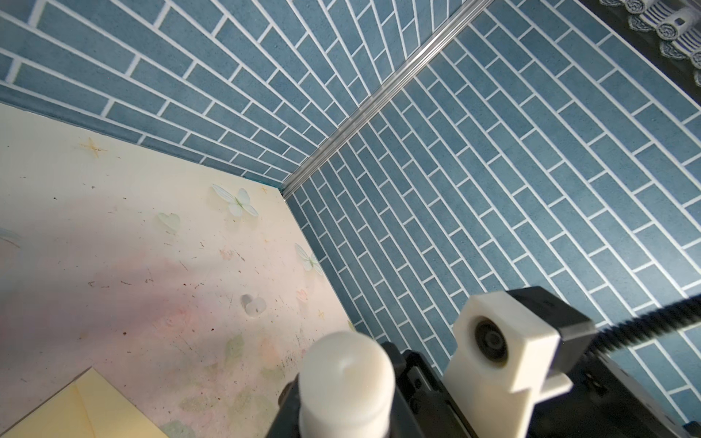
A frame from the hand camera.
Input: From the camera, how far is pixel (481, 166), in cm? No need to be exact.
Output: About 62 cm
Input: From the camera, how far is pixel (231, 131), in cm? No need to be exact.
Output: About 54 cm
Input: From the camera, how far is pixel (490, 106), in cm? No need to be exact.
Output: About 61 cm
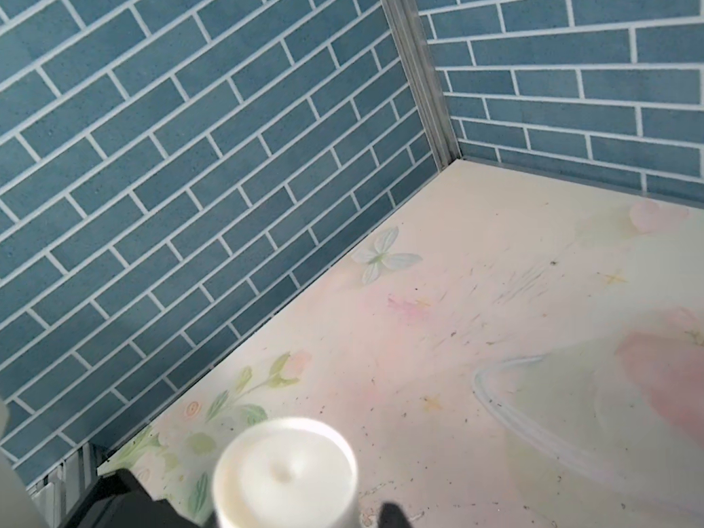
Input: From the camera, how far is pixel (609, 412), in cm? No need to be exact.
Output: About 41 cm
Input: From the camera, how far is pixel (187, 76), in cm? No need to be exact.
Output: About 57 cm
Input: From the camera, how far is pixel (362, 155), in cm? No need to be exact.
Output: About 76 cm
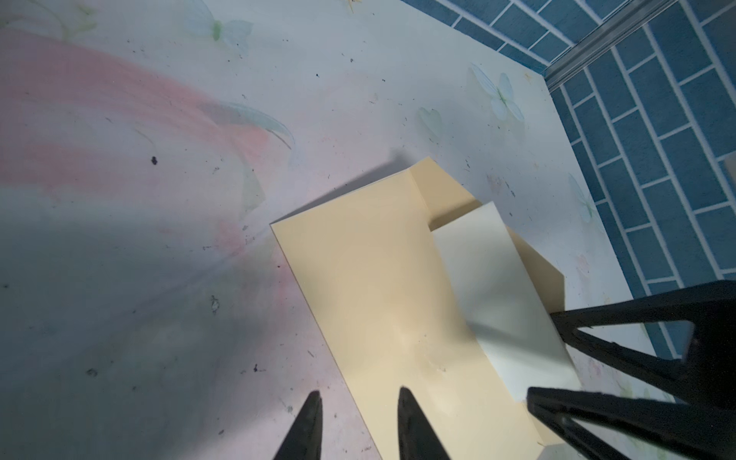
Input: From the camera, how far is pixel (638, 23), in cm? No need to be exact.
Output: About 43 cm
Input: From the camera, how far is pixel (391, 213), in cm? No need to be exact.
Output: About 20 cm
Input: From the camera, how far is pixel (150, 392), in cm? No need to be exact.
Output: About 11 cm
